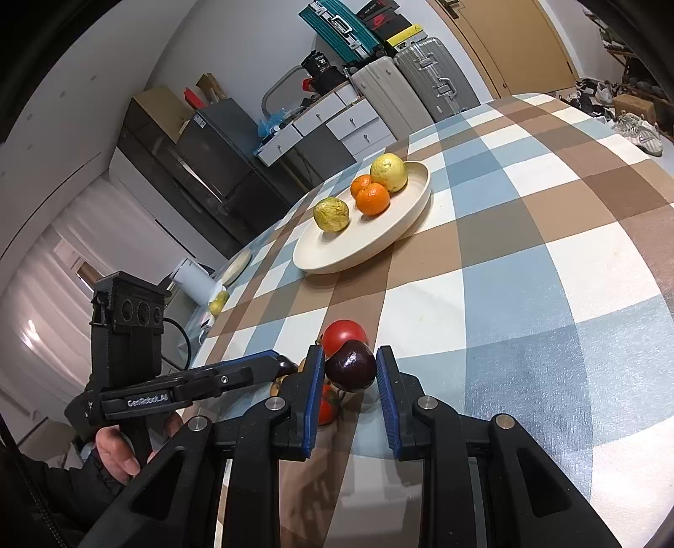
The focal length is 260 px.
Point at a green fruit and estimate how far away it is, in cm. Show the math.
Pixel: (331, 212)
Opposite edges: (313, 214), (349, 214)
Size in the image = 349 - 313 = 36 px
Real size ~ 4.6 cm
Distance from the camera = focal length * real size / size in the image = 260 * 4.6 / 36 = 33.2 cm
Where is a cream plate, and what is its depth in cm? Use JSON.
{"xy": [319, 252], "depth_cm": 33.6}
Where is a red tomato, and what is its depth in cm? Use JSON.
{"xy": [340, 331], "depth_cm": 17.2}
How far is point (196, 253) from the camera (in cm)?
299.9
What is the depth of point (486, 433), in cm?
6.2
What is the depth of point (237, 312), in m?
0.413
